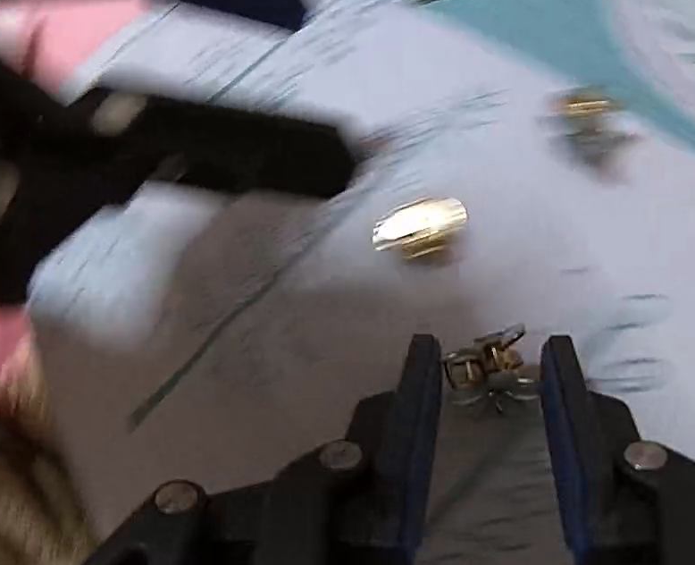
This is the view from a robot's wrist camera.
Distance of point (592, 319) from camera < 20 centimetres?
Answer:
Yep
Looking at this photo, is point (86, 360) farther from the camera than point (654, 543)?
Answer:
Yep
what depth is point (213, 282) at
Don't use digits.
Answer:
Eighteen centimetres
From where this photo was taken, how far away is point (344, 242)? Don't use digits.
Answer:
Seventeen centimetres
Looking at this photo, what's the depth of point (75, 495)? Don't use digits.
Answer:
Sixteen centimetres
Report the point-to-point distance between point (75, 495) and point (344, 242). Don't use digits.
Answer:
Thirteen centimetres
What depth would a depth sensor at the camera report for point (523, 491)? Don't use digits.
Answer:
Twelve centimetres
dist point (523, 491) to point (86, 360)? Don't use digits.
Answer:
Fifteen centimetres
